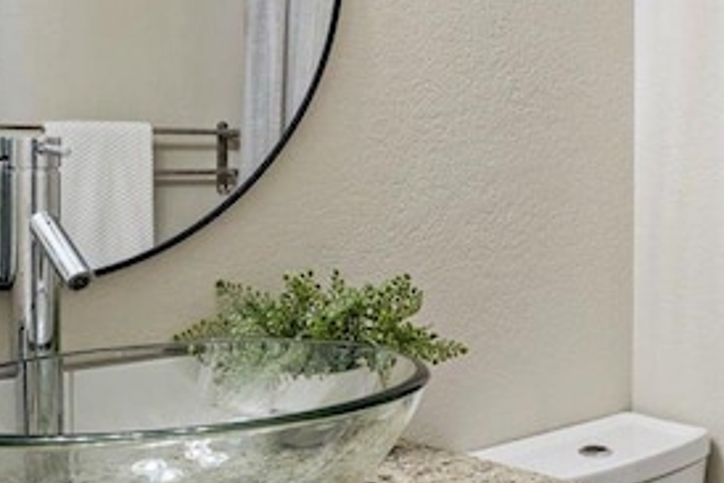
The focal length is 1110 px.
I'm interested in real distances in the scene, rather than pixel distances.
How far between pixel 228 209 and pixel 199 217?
0.05m

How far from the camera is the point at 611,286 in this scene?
1876 mm

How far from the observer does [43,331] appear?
3.90ft

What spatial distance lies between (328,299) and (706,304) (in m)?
0.74

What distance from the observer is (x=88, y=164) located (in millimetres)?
1296

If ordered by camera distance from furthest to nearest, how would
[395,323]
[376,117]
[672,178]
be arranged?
[672,178] > [376,117] > [395,323]

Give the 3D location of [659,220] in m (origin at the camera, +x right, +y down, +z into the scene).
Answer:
(0.51, -0.04, 1.86)

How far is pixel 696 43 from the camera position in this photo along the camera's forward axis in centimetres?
178

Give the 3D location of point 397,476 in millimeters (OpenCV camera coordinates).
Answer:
(43, 263, 1270)

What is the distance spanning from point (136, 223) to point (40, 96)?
175mm

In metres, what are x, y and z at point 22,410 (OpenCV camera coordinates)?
(-0.33, 0.16, 1.16)

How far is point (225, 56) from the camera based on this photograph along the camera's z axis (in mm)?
1387

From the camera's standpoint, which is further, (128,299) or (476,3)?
(476,3)

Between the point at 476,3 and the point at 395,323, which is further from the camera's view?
the point at 476,3

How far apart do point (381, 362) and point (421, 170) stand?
51 cm

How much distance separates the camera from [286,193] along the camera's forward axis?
146cm

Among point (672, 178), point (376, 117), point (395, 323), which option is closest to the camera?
point (395, 323)

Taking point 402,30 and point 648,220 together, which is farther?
point 648,220

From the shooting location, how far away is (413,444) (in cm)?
149

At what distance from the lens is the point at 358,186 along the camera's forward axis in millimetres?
1530

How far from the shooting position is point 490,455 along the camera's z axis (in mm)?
1671

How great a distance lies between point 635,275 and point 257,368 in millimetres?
892

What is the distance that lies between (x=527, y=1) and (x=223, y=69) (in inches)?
21.8
